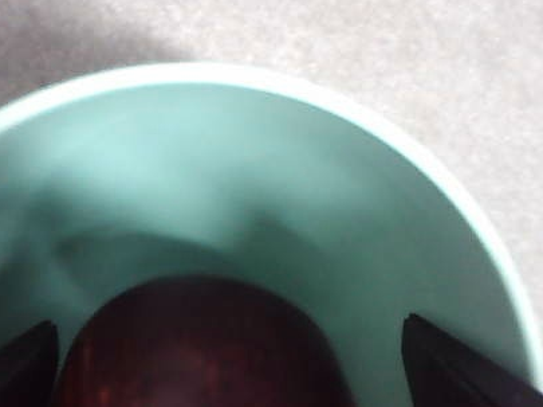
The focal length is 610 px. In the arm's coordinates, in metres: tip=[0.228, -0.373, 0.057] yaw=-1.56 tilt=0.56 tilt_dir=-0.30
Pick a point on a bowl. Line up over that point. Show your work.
Bowl: at (197, 153)
Where the gripper would land: (237, 335)
Gap right in the image ≈ -0.008 m
Gap up in the image ≈ 0.039 m
Image right, in the arm's axes = (cos(yaw), sin(yaw)) = (cos(-1.56), sin(-1.56)) = (0.011, -1.000)
Image up, in the arm's axes = (-sin(yaw), cos(yaw)) = (1.000, 0.011)
Move = gap right * image right + gap up * image up = -0.008 * (0.011, -1.000) + 0.039 * (1.000, 0.011) = (0.039, 0.008) m
New position = tip + move = (0.228, -0.373) + (0.039, 0.008) = (0.267, -0.365) m
Distance to move = sqrt(0.039^2 + 0.008^2) = 0.040 m
Lined up to begin with (within 0.02 m)? 0.040 >= 0.02, so no
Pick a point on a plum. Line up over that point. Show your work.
Plum: at (211, 396)
Where the gripper would land: (237, 335)
Gap right in the image ≈ -0.009 m
Gap up in the image ≈ -0.007 m
Image right, in the arm's axes = (cos(yaw), sin(yaw)) = (cos(-1.56), sin(-1.56)) = (0.011, -1.000)
Image up, in the arm's axes = (-sin(yaw), cos(yaw)) = (1.000, 0.011)
Move = gap right * image right + gap up * image up = -0.009 * (0.011, -1.000) + (-0.007) * (1.000, 0.011) = (-0.007, 0.009) m
New position = tip + move = (0.228, -0.373) + (-0.007, 0.009) = (0.221, -0.364) m
Distance to move = sqrt((-0.007)^2 + 0.009^2) = 0.011 m
Lined up to begin with (within 0.02 m)? 0.011 < 0.02, so yes
